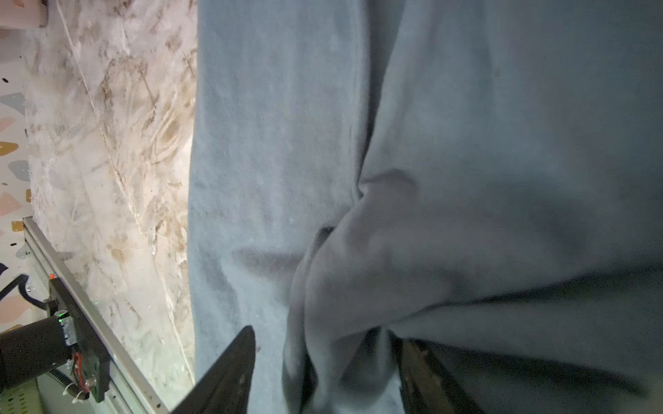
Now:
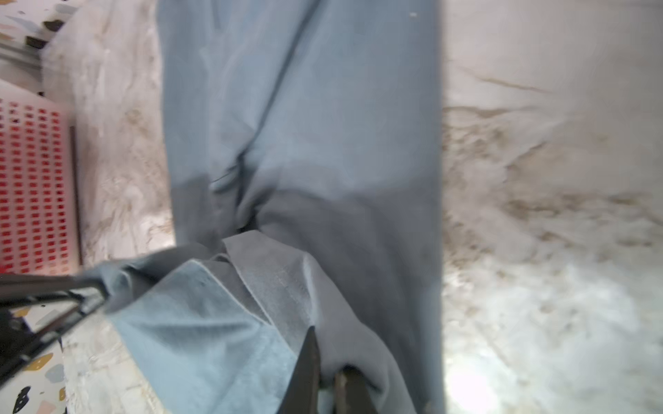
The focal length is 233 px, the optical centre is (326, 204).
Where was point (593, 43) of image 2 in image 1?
out of view
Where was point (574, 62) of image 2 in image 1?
out of view
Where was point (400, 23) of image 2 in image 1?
out of view
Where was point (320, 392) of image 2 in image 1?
moved
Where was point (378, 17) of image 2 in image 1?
out of view
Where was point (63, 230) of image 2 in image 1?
out of view
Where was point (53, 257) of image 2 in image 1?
out of view
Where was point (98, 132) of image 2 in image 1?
out of view
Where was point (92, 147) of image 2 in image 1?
out of view
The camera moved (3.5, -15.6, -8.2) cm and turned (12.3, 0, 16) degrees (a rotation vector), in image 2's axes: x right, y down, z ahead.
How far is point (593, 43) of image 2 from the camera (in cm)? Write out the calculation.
Match in image 1: out of view, so can't triangulate
Depth by eye ≈ 9.8 cm
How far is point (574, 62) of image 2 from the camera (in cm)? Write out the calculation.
Match in image 1: out of view, so can't triangulate
Depth by eye ≈ 10.1 cm
